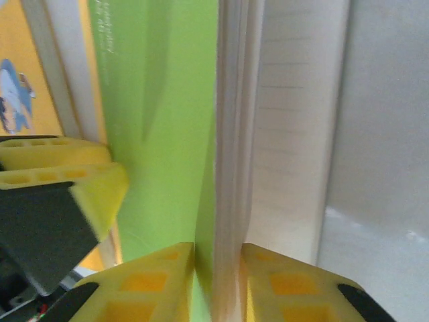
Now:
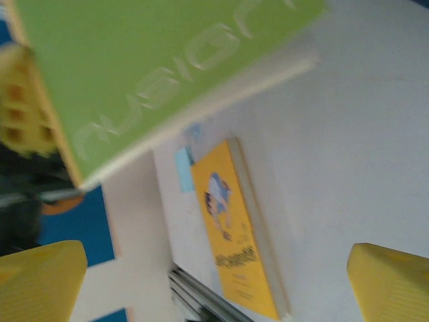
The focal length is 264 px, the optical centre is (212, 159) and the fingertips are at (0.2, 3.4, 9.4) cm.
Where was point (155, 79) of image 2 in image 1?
out of view
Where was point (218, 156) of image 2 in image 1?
[8, 30]
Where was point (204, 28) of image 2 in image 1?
out of view
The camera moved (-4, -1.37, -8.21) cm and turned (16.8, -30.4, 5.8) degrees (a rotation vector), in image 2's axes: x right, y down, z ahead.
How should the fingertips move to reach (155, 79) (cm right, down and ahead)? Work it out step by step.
In image 1: out of view, so can't triangulate
Estimated depth ≈ 11.8 cm
Right of the camera = (x - centre x) × depth / focal length = (155 - 212) × 11.8 / 264 = -2.5 cm
Down from the camera = (y - centre y) × depth / focal length = (79 - 159) × 11.8 / 264 = -3.6 cm
From the fingertips = (right, down, depth) - fingertips = (-2.5, -3.6, 11.8) - (0.2, 3.4, 9.4) = (-2.7, -7.0, 2.4) cm
If I closed now, would that point be between the fingertips? no
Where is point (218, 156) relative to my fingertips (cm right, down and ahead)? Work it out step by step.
In image 1: (8, 30)
Lens distortion: small
With the camera's turn undone = (8, 30) rotated by (-16.8, 30.4, -5.8) degrees = (180, 142)
Shift in x = 180 - 218 = -38 px
Pixels from centre = 180 - 212 = -32 px
Depth = (focal length × move right - pixels from centre × move ahead) / shift = (264 × (-4) - (-32) × (-8.21)) / (-38) = (-1056 - 262.72) / (-38) = -1318.72 / (-38) = 34.7 cm
Right of the camera = (x - centre x) × depth / focal length = (218 - 212) × 34.7 / 264 = 0.8 cm
Down from the camera = (y - centre y) × depth / focal length = (156 - 159) × 34.7 / 264 = -0.4 cm
From the fingertips = (right, down, depth) - fingertips = (0.8, -0.4, 34.7) - (0.2, 3.4, 9.4) = (0.6, -3.8, 25.3) cm
If I closed now, would that point be between the fingertips? no
